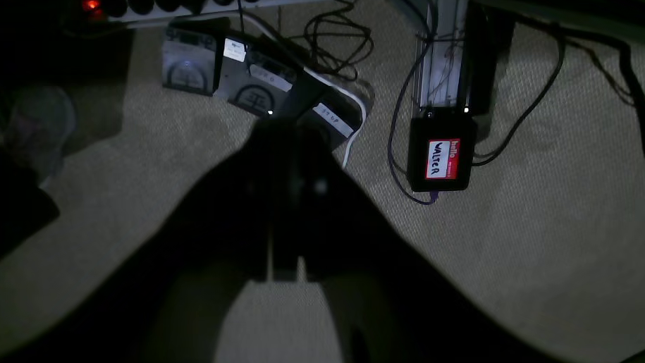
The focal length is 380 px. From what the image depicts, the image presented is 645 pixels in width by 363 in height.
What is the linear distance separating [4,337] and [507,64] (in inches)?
56.59

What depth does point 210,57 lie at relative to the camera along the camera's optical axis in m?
0.62

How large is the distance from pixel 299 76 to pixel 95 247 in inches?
24.72

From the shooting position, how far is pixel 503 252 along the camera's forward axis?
98.3cm

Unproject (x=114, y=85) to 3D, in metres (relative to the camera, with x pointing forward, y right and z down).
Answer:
(0.677, -0.393, -0.181)

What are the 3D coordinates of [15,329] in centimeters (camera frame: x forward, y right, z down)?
(98.3, -84.6, 41.0)

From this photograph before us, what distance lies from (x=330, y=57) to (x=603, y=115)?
57.8 centimetres

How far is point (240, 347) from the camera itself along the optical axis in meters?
1.10

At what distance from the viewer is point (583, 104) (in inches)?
32.35

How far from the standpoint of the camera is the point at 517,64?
774mm

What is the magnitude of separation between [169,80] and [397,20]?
0.42 meters

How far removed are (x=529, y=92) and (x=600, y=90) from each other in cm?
13.9

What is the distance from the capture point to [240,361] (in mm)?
1138

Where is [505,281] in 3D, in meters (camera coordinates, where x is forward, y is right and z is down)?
(1.024, 0.453, 0.249)

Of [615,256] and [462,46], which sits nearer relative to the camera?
[462,46]

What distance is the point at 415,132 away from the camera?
67.8 cm

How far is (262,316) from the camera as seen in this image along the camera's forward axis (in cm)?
104.3

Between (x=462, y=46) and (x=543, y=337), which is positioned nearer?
(x=462, y=46)

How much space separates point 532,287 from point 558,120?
44.2 cm

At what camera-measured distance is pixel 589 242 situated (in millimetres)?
979

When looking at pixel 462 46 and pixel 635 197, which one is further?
pixel 635 197
